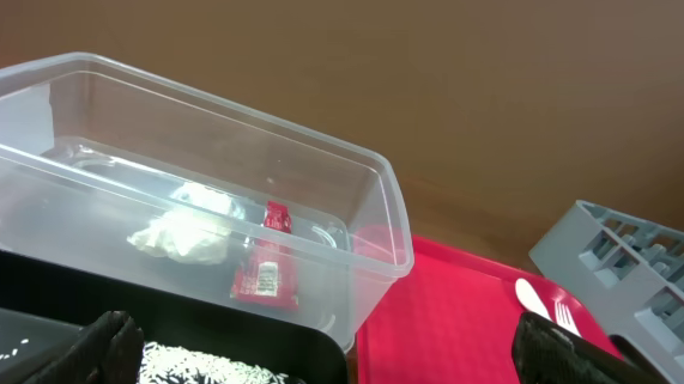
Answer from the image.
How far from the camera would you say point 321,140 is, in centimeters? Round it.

Its depth is about 39 centimeters.

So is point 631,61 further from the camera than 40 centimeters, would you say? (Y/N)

Y

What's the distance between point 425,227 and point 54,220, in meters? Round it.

0.42 meters

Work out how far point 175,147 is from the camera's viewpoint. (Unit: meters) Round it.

About 0.39 meters.

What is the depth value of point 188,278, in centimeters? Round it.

Point 188,278 sits about 26 centimeters away.

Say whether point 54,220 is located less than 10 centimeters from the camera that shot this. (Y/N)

N

